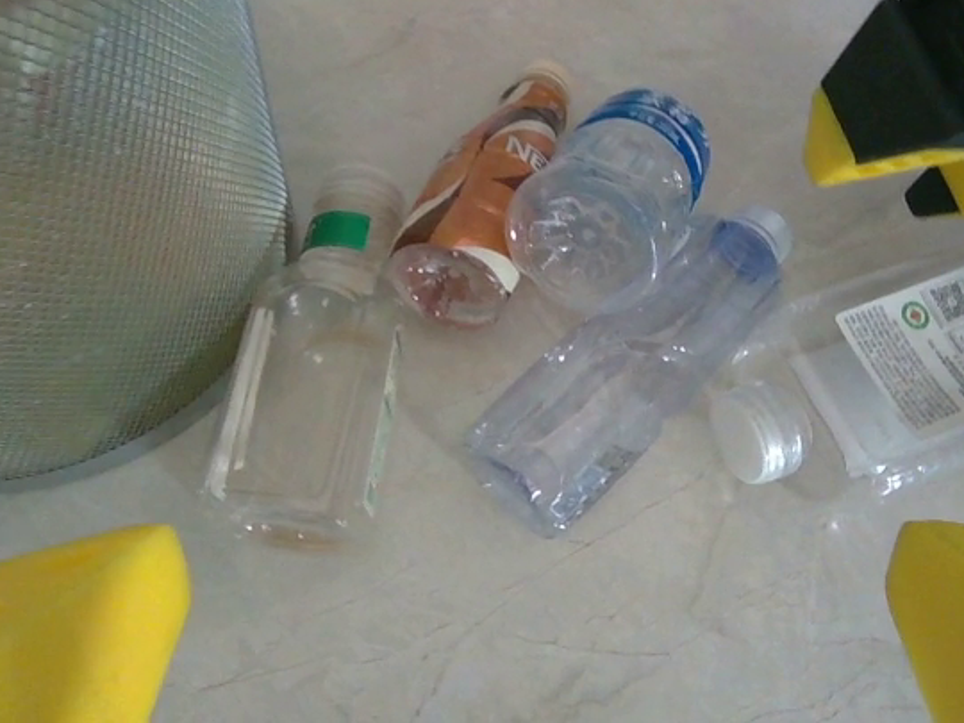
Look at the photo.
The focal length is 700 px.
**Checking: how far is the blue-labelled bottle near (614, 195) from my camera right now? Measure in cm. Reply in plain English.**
As far as I can tell, the blue-labelled bottle near (614, 195) is 28.8 centimetres from the camera.

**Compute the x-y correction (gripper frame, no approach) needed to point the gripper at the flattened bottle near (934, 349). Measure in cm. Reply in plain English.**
Aligning the claw with the flattened bottle near (934, 349) in the gripper's own frame takes 16.9 centimetres right and 7.5 centimetres down.

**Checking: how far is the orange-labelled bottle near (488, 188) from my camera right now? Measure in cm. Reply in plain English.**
As far as I can tell, the orange-labelled bottle near (488, 188) is 29.9 centimetres from the camera.

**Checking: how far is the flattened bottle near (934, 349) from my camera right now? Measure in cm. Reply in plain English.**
As far as I can tell, the flattened bottle near (934, 349) is 29.2 centimetres from the camera.

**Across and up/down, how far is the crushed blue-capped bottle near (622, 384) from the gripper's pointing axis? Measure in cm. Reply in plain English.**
The alignment correction needed for the crushed blue-capped bottle near (622, 384) in the end effector's frame is 4.2 centimetres right and 10.8 centimetres down.

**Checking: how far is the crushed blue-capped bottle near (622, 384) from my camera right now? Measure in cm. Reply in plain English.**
As far as I can tell, the crushed blue-capped bottle near (622, 384) is 32.7 centimetres from the camera.

